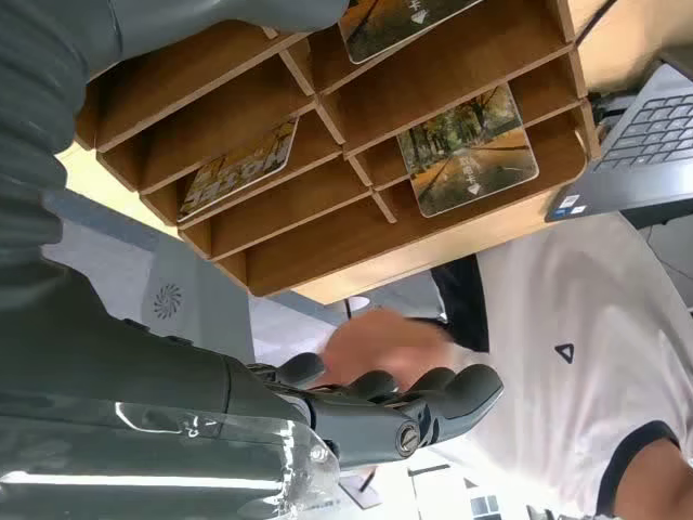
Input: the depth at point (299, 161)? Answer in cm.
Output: It's about 19.3 cm away.
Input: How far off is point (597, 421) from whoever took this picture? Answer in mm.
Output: That's 563 mm.
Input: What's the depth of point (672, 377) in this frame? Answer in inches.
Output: About 22.7 in from the camera.
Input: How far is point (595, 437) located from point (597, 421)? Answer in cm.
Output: roughly 1.9 cm
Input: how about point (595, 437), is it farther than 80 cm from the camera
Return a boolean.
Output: false
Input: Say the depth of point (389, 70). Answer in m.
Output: 0.189 m.
